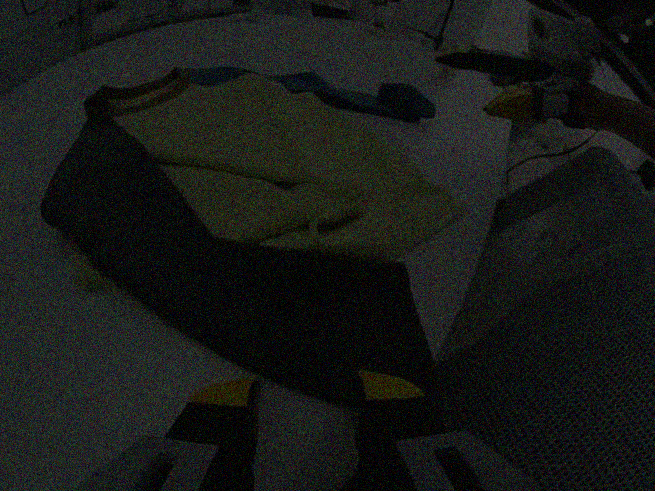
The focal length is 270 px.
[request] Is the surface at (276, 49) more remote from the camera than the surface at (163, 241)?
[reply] Yes.
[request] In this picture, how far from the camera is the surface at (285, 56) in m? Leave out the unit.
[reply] 0.438
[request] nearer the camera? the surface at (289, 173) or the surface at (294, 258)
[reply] surface at (294, 258)
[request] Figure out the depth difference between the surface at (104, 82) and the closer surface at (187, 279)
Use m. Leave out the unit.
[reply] 0.151
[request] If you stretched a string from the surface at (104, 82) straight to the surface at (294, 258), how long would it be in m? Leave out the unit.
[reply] 0.482
